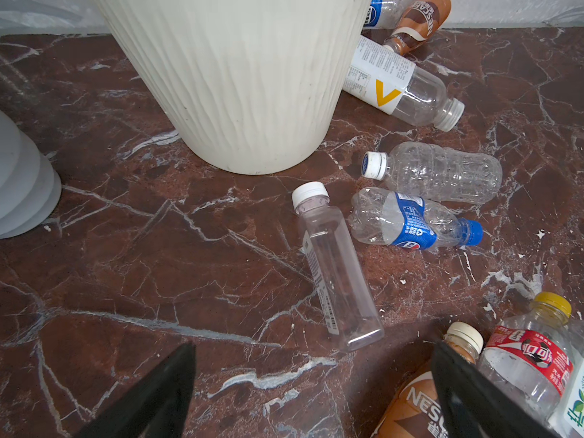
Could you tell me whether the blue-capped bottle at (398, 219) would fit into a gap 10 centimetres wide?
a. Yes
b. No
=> a
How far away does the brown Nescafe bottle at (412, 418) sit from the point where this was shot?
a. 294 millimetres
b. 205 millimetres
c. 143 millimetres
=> b
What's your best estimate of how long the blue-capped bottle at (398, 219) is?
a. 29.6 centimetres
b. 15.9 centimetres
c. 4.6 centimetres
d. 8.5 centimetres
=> b
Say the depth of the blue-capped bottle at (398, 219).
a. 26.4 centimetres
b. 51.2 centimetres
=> a
